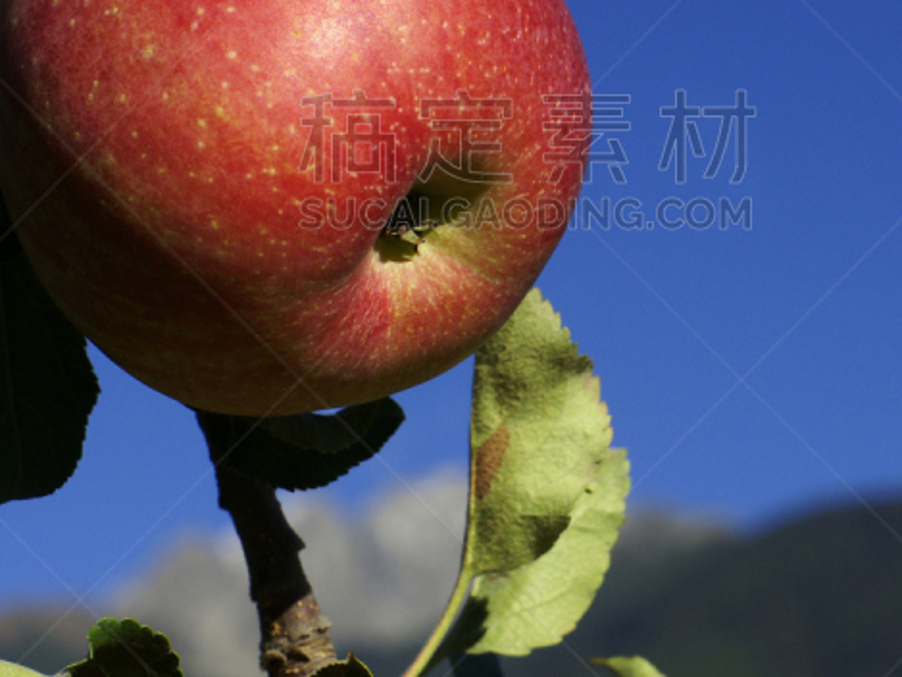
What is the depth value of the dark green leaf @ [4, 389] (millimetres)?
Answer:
about 227 millimetres
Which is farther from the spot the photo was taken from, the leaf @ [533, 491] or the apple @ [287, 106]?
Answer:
the leaf
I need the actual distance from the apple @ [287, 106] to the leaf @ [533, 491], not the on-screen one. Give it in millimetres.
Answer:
about 83 millimetres
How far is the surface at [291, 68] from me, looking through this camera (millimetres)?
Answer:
about 180 millimetres
